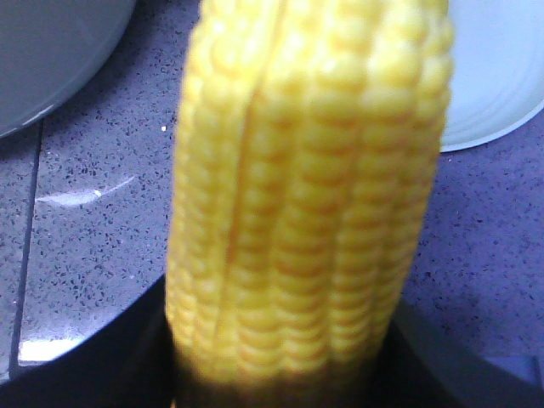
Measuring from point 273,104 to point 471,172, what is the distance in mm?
222

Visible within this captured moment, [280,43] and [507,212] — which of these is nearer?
[280,43]

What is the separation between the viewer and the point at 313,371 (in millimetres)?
80

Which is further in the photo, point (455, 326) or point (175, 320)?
point (455, 326)

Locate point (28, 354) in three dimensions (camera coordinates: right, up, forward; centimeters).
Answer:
(-13.1, -8.9, 22.7)

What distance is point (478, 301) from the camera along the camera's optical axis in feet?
0.761

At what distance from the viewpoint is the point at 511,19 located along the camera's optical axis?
268mm

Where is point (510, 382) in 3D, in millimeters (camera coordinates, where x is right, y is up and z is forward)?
(37, -30, 66)

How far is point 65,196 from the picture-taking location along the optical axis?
249mm

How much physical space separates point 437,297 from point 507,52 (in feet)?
0.518

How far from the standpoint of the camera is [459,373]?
6.9cm

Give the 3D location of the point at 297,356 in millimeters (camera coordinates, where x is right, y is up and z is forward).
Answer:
(5, -31, 78)

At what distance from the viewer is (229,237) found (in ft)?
0.231

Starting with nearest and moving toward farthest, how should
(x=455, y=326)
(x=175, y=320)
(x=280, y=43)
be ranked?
(x=280, y=43) < (x=175, y=320) < (x=455, y=326)

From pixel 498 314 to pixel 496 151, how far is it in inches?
3.68

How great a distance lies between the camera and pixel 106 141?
0.257 meters

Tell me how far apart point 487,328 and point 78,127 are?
0.263 m

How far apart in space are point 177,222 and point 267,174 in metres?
0.022

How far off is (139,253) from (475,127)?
8.11 inches

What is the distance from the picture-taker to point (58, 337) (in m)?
0.229

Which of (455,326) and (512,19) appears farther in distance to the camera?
(512,19)

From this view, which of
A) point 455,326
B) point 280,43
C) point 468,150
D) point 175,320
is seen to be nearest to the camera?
point 280,43

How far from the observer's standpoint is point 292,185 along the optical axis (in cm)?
6.6
